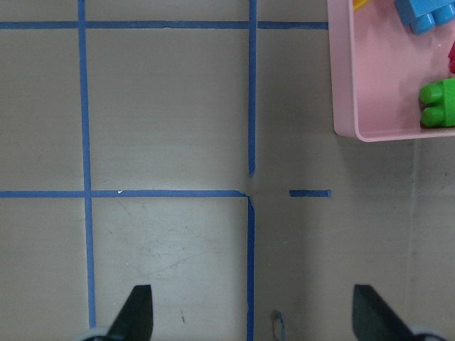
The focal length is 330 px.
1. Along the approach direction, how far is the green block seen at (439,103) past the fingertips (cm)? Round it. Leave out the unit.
30
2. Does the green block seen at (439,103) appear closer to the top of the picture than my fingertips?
yes
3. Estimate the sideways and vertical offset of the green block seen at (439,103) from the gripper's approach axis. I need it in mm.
right by 270, up by 117
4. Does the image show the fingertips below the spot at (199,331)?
no
